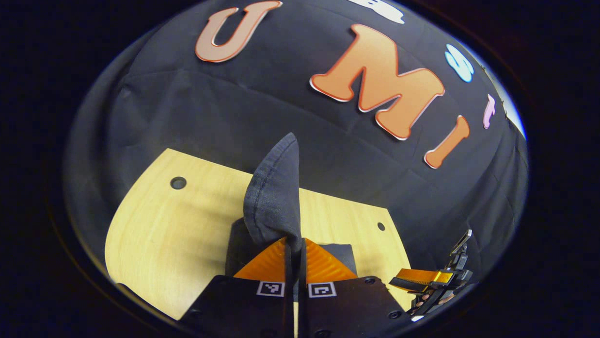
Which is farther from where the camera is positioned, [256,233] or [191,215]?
[191,215]

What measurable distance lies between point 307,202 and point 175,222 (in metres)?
0.440

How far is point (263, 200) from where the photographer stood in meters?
0.127

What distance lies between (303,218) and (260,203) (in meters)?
0.388

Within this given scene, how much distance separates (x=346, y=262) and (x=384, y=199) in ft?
1.501

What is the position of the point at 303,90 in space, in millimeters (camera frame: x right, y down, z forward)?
(9, -229, 353)

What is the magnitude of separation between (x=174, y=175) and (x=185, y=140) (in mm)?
186

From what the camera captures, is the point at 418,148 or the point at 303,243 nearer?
the point at 303,243

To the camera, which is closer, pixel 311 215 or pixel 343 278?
pixel 343 278

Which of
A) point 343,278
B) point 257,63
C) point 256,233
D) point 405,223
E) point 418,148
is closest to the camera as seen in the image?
point 343,278

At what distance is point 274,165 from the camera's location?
137 millimetres

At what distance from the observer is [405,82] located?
0.294 meters

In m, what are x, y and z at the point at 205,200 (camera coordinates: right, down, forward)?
(-0.266, 0.098, 0.372)

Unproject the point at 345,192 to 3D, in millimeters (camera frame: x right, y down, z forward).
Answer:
(192, 108, 622)

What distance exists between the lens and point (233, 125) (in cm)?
44.0

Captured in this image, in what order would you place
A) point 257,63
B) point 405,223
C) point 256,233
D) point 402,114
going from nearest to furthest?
point 256,233
point 257,63
point 402,114
point 405,223

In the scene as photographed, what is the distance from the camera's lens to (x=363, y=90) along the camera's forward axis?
333 millimetres

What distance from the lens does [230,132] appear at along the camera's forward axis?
458 millimetres

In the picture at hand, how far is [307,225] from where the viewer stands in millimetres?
464

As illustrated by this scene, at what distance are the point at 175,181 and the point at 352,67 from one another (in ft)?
1.999

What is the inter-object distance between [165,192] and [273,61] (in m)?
0.491

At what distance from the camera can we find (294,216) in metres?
0.137

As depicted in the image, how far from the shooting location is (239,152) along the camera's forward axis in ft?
1.659
